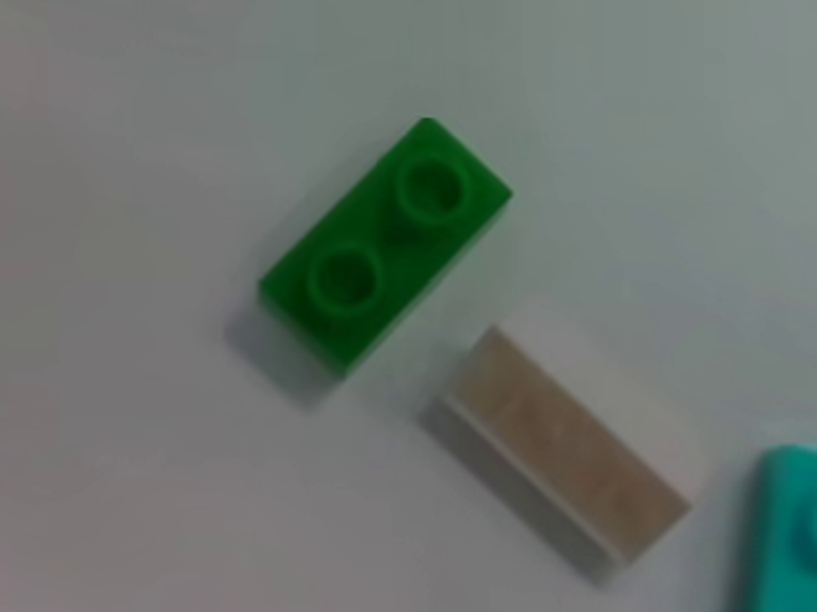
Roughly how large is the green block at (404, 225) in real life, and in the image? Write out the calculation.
Physical size ≈ 3.0 cm
Edge pixels: (298, 331), (472, 158)
Apparent size = √((472 − 298)² + (331 − 158)²) = 245 px
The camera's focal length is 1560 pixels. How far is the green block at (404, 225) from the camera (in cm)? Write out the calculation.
Depth = focal length × physical size / apparent size = 1560 × 3.0 / 245 = 19.1 cm
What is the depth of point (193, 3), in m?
0.20
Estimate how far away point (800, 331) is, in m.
0.20
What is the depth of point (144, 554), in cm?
18.3
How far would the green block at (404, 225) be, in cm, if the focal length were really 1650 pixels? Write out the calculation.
Depth = focal length × physical size / apparent size = 1650 × 3.0 / 245 = 20.2 cm
